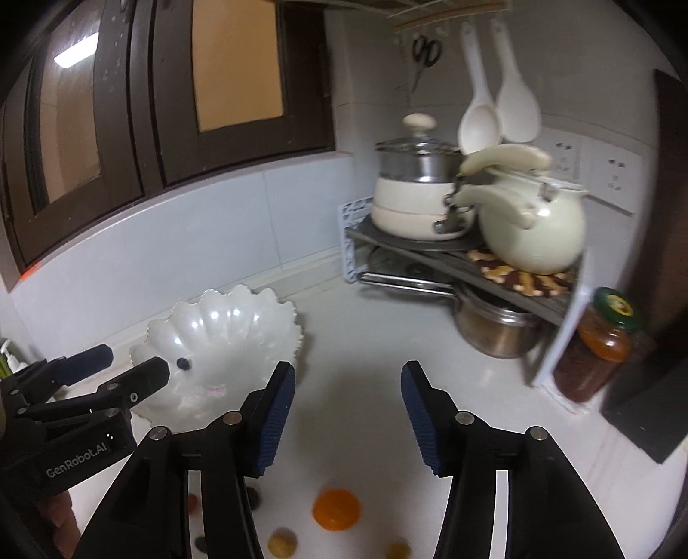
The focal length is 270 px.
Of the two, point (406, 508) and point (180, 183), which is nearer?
point (406, 508)

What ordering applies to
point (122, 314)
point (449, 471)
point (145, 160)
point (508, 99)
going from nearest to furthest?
1. point (449, 471)
2. point (508, 99)
3. point (145, 160)
4. point (122, 314)

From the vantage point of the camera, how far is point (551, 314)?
0.232 m

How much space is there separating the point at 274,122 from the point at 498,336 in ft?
1.744

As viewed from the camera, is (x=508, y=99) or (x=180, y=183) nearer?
(x=508, y=99)

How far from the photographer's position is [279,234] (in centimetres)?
47.1

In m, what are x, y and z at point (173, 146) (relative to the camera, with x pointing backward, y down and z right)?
(-0.334, -0.261, -0.306)

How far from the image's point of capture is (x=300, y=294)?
52.5cm

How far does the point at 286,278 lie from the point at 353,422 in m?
0.308

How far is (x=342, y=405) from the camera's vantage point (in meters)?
0.310

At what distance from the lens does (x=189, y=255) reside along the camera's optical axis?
1.276 ft

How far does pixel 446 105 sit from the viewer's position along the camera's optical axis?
0.318 meters

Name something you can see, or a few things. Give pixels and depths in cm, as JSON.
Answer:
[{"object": "white counter", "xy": [344, 344], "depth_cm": 40.2}]

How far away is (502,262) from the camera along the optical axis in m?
0.310

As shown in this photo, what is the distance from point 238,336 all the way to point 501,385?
0.409 metres

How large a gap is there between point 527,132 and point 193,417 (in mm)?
575

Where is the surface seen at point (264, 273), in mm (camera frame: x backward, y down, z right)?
(-488, -41, -161)

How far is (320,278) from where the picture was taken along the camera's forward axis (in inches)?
21.60
